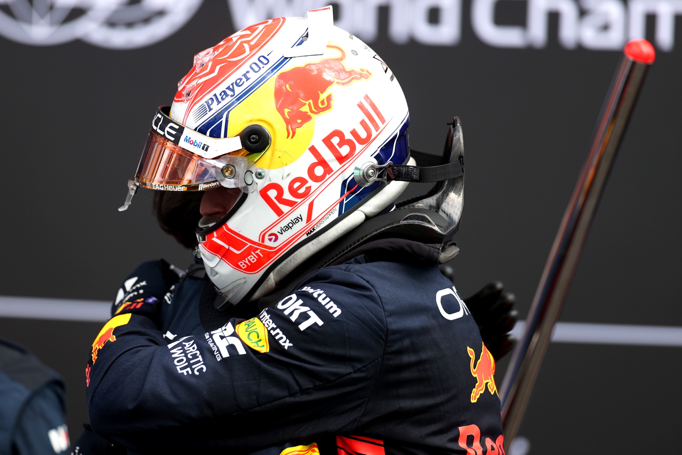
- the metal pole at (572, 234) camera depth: 111.9 cm
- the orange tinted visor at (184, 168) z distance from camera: 101.4 cm
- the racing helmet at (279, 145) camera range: 100.1 cm
